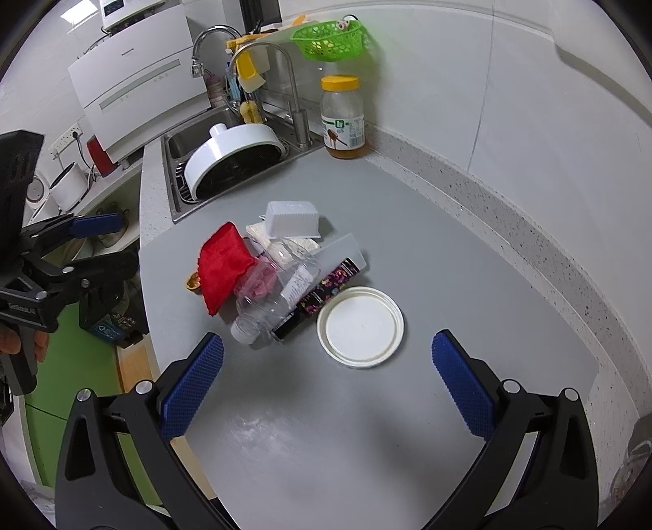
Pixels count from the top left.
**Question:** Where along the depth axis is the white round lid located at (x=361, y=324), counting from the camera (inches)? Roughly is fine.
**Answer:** Roughly 11 in

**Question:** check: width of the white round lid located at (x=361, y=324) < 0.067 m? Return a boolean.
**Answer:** False

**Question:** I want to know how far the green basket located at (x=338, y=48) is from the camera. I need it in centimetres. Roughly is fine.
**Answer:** Roughly 31 cm

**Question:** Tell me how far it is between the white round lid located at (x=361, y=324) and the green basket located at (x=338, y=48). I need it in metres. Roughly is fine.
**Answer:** Roughly 0.44 m

